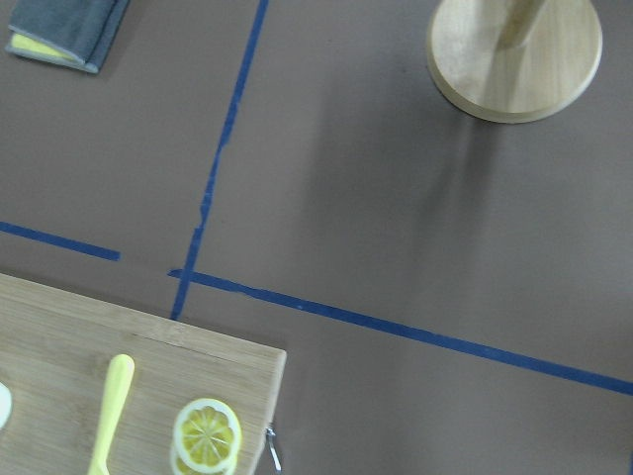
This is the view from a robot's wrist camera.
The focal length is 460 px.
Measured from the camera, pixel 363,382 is 39.0 centimeters away.
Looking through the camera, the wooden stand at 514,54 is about 40.4 centimeters away.
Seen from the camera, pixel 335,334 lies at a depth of 39.9 centimeters.
